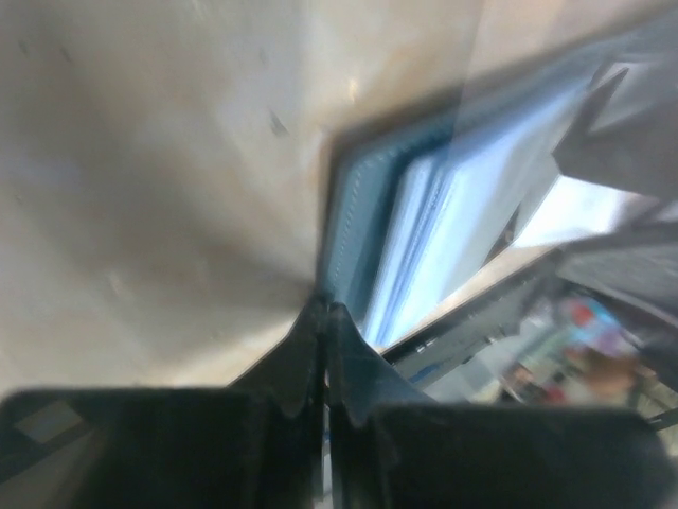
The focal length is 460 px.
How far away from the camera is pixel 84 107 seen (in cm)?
6.0

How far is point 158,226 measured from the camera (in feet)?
0.273

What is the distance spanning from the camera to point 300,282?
13.2 centimetres

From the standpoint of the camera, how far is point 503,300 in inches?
13.32

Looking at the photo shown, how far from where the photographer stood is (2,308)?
2.98 inches

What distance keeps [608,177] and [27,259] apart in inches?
7.09

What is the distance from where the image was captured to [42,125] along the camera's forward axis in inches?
2.29

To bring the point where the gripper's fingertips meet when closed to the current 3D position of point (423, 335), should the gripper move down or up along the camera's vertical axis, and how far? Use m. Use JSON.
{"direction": "down", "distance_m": 0.032}

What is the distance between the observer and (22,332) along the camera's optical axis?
8.3 cm

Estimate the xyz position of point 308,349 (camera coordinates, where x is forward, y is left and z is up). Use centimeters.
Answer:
(10.0, 0.7, -2.1)

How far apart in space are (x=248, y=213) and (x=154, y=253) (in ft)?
0.068

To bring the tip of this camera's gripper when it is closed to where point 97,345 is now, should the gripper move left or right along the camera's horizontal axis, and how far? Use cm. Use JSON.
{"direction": "left", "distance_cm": 4.9}

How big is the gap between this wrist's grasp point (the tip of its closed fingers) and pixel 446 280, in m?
0.053

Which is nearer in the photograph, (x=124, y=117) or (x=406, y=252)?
(x=124, y=117)

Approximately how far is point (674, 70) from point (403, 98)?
11.7 cm

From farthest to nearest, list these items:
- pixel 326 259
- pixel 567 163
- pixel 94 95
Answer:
pixel 567 163, pixel 326 259, pixel 94 95

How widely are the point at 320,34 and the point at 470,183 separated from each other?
67 millimetres

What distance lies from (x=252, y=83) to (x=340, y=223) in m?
0.047

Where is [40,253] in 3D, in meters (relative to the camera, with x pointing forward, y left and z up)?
(0.072, 0.048, 0.000)

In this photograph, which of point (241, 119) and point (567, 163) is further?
point (567, 163)

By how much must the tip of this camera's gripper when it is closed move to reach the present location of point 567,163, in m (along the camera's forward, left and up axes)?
(0.020, -0.088, 0.053)

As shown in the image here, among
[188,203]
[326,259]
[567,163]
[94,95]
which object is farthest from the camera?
[567,163]

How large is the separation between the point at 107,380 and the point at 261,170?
68 millimetres

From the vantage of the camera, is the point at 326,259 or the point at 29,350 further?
the point at 326,259

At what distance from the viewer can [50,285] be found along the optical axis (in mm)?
79

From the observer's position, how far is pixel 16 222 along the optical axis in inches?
2.59

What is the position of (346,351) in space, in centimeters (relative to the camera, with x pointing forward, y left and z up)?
(9.9, -0.2, -2.1)
